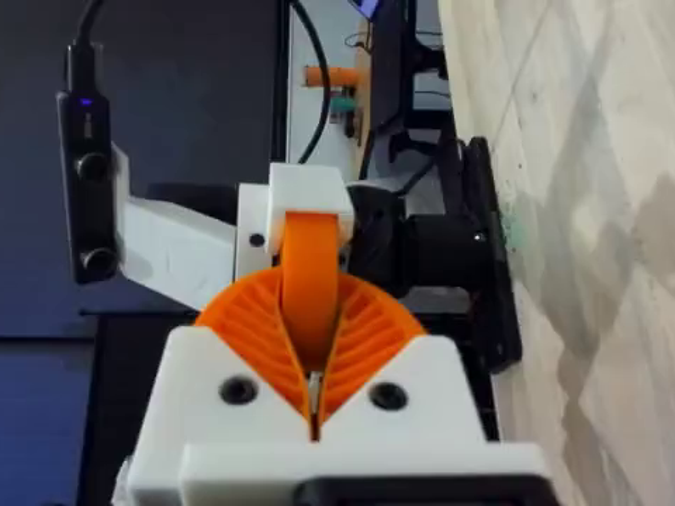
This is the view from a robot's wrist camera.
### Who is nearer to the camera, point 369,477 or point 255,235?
point 369,477

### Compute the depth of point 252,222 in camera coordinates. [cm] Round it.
22 cm

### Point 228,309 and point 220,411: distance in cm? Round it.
3 cm

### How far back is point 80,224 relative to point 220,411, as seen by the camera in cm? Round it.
15 cm

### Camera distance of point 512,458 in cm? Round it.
9 cm

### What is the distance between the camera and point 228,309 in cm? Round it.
14 cm

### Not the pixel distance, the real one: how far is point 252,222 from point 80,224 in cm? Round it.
10 cm

